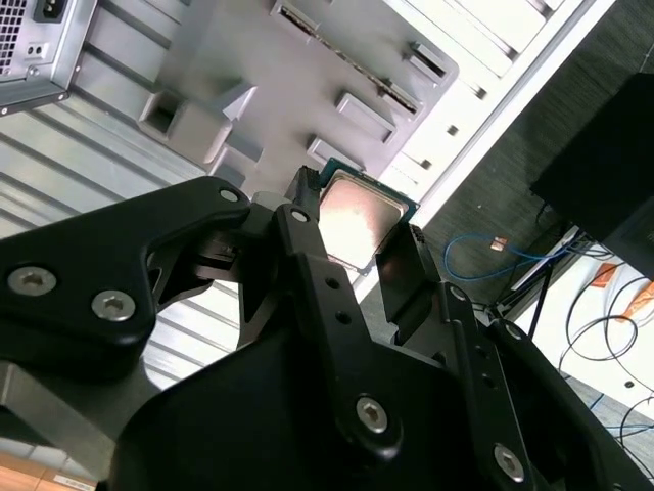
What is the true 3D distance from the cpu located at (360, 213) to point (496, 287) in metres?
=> roughly 1.496 metres
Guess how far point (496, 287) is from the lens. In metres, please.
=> Roughly 1.499 metres.
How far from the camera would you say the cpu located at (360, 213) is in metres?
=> 0.149 metres.
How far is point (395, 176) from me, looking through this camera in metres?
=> That's 0.406 metres.
